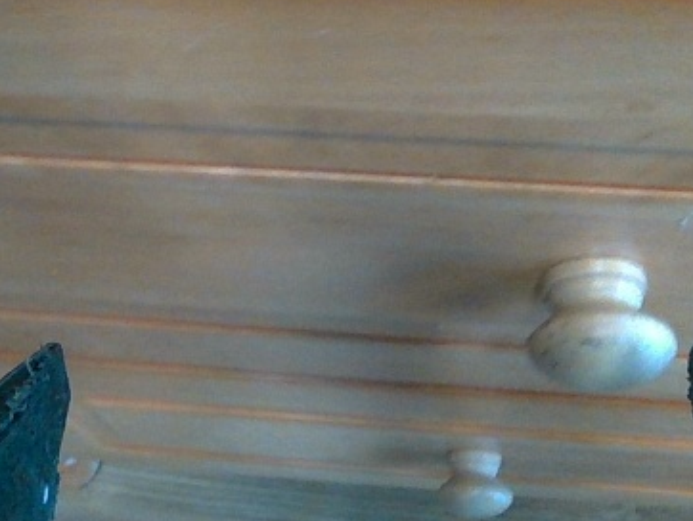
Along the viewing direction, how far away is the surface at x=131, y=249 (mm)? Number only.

142

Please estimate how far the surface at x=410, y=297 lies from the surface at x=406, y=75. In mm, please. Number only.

67

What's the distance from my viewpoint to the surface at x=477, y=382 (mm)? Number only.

199

